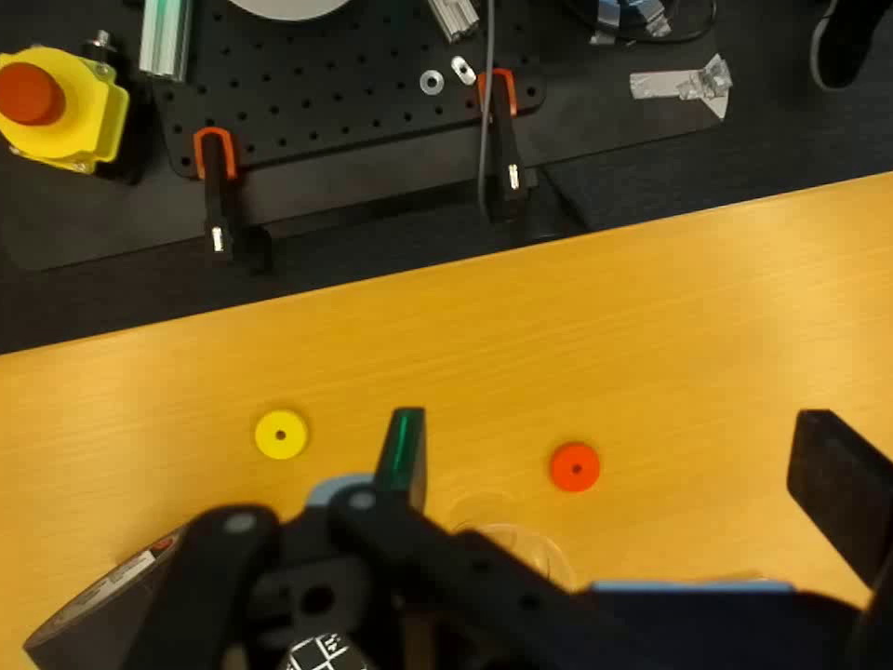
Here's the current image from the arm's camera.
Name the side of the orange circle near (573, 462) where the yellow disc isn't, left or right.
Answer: Right.
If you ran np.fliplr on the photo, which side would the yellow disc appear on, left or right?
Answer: Right.
